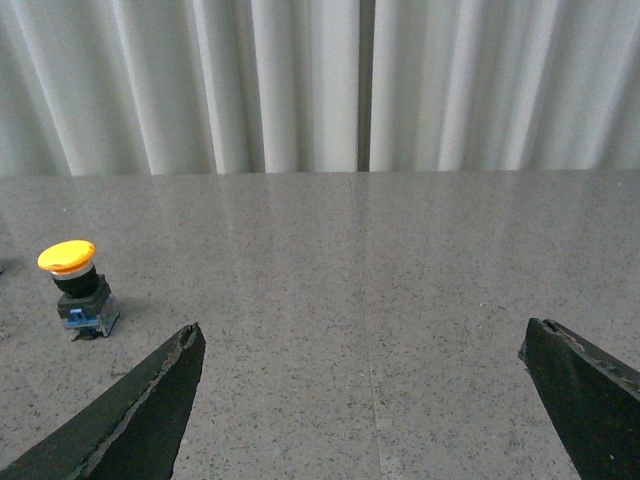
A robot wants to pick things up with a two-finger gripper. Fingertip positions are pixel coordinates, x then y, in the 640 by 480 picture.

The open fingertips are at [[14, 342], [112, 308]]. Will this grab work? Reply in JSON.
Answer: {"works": false, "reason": "misses"}

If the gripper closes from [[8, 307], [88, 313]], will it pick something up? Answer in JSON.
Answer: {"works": false, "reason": "misses"}

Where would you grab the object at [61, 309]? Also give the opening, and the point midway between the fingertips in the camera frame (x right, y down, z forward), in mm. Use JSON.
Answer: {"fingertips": [[35, 296], [117, 268]], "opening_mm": 60, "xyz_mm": [-195, 30, 318]}

